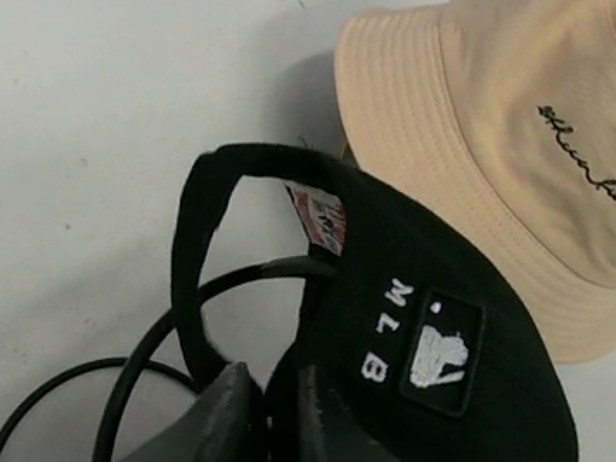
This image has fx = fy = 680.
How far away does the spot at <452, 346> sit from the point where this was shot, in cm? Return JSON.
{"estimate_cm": 15.5}
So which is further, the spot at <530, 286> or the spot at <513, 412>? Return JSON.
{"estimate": "spot at <530, 286>"}
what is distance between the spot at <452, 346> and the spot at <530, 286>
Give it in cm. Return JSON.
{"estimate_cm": 23.9}
